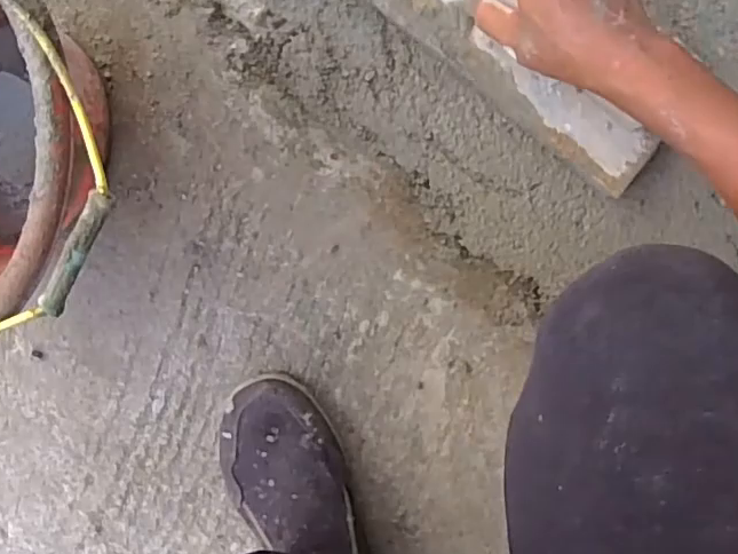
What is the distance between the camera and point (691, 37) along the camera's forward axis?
0.50 metres

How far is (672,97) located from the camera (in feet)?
1.22

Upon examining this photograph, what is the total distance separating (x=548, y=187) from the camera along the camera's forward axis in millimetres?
535

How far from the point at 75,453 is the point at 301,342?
0.25 meters

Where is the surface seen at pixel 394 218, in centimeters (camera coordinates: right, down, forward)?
(1.9, -4.5, 54.6)

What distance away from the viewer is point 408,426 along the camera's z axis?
22.97 inches

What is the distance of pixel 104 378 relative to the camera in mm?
591

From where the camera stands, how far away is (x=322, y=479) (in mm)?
536

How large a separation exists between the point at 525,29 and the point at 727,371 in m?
0.26

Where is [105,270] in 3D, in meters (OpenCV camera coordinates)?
(-0.223, -0.003, 0.566)

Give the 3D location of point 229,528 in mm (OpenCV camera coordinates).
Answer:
(-132, 234, 620)

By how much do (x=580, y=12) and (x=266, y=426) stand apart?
38.2 cm

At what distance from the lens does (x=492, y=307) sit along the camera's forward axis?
1.828 feet

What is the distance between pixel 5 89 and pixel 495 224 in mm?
406

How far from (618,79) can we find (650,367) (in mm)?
201

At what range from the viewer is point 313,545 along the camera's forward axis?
0.53m

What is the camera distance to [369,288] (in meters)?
0.56
